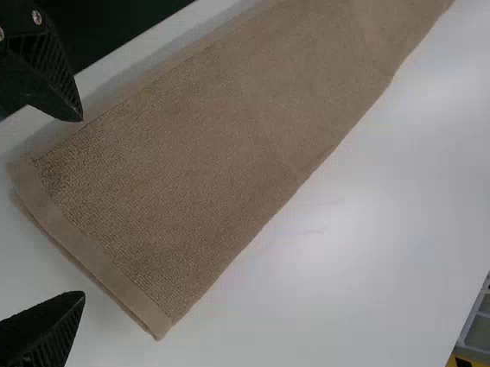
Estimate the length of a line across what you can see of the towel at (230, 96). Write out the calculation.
Real size ~ 18.7 cm
Edges: (174, 42), (310, 174)
Size in pixels = sqrt((310 - 174)**2 + (174 - 42)**2) = 190 px
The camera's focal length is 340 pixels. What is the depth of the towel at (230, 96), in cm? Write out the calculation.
Distance from the camera = focal length * real size / size in pixels = 340 * 18.7 / 190 = 33.5 cm
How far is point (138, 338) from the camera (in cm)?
27.0
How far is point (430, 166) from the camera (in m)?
0.491
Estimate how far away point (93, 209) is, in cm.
25.4
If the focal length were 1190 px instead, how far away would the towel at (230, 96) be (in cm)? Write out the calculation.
Distance from the camera = focal length * real size / size in pixels = 1190 * 18.7 / 190 = 117.1 cm
